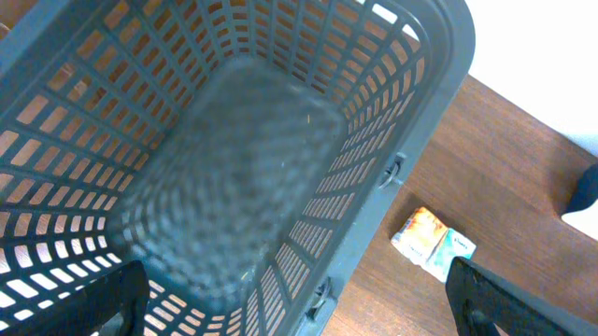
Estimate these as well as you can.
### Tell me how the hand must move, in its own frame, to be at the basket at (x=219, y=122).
Left 12.9cm, then down 7.3cm, then forward 39.3cm

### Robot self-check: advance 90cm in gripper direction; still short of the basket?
Nope

